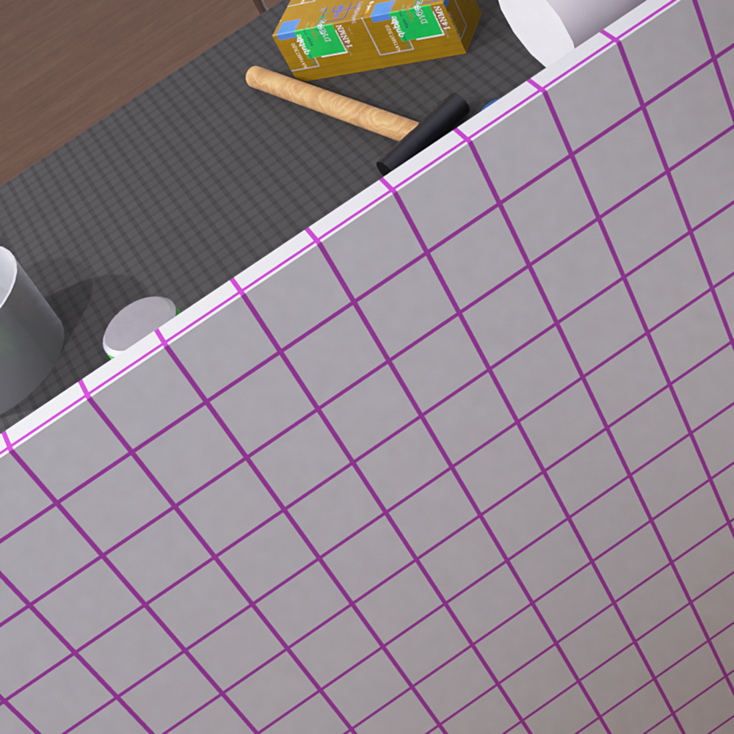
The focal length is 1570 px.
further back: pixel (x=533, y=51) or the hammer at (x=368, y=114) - The hammer at (x=368, y=114).
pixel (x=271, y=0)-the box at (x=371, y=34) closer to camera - The box at (x=371, y=34).
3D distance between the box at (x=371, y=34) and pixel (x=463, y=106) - 0.18 m.
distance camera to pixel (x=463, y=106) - 1.59 m.
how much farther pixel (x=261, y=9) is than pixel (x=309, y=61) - 1.14 m.
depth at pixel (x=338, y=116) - 1.68 m.
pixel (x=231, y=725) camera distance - 1.09 m.
